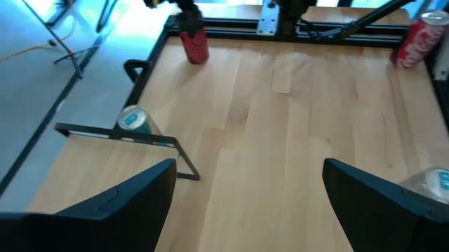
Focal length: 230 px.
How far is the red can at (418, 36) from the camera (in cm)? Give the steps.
Real span ~ 6.7 cm
Opposite edges: (409, 28), (431, 48)
Span in the image = sqrt((431 - 409)**2 + (48 - 28)**2) = 30 px
Distance from the camera = focal length * real span / span in the image = 230 * 6.7 / 30 = 51.4 cm
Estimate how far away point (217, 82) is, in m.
0.60
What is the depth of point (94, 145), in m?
0.36
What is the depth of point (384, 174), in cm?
44.2
